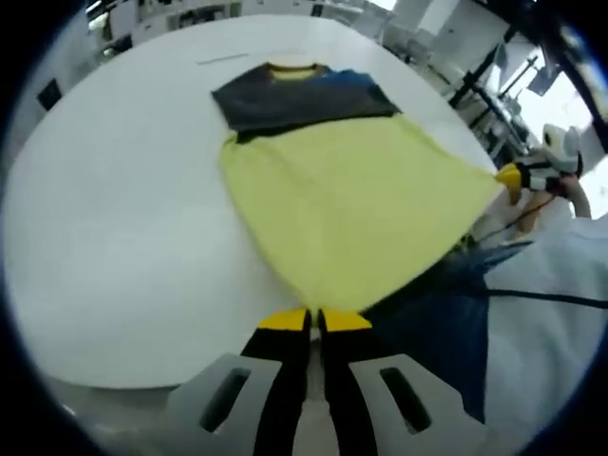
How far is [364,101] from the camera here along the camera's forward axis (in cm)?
33.5

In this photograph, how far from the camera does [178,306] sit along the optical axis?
0.530 feet

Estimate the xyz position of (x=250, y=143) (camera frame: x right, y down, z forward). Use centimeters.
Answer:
(-8.2, -10.5, 24.4)

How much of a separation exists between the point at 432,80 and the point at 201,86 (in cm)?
395.7

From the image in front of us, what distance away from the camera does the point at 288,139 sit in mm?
260

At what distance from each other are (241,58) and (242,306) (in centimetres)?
51.1

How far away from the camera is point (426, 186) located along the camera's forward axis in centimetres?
26.4

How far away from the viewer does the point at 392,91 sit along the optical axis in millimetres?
403

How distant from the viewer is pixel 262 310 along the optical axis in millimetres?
182

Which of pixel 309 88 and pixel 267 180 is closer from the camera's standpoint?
pixel 267 180

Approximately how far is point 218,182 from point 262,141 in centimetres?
8.1

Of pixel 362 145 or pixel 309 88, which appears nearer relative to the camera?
pixel 362 145

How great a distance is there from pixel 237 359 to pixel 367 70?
24.49 inches

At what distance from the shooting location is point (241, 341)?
0.544ft

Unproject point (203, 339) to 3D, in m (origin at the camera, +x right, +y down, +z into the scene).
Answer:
(-0.109, 0.117, 0.156)

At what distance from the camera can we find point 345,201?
22.6 cm

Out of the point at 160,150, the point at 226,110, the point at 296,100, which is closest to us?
the point at 160,150
